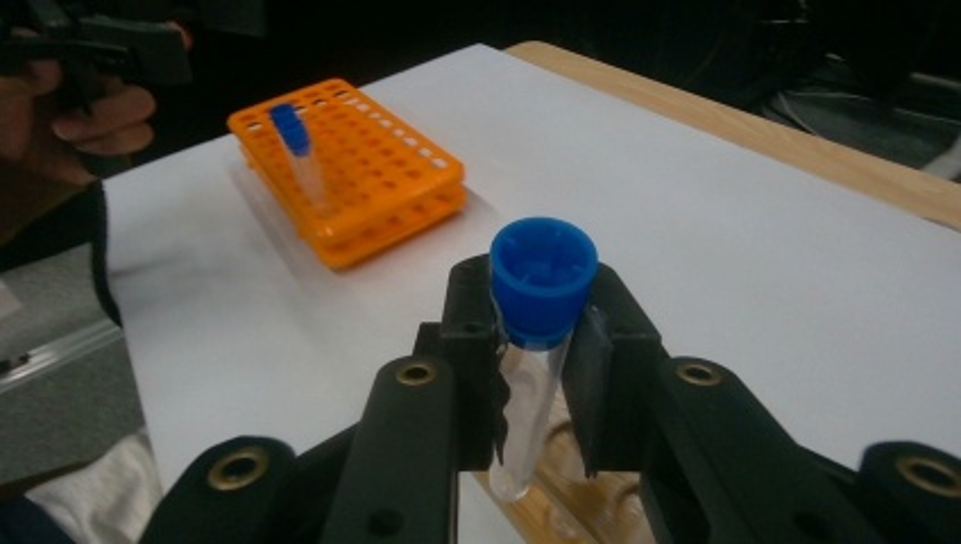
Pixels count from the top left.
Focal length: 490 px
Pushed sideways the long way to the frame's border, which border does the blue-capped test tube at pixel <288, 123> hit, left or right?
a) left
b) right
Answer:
b) right
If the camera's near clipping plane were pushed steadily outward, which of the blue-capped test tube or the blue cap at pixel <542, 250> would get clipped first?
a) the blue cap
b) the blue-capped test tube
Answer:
a) the blue cap
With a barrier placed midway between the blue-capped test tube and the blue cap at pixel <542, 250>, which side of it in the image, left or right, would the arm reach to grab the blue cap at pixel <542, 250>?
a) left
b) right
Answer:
b) right
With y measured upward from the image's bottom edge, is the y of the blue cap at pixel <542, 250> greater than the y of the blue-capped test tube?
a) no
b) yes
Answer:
a) no
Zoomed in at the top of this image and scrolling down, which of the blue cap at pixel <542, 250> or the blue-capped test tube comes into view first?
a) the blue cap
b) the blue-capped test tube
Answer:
b) the blue-capped test tube
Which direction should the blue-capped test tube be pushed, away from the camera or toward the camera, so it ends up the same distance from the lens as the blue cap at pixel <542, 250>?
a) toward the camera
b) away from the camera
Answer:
a) toward the camera
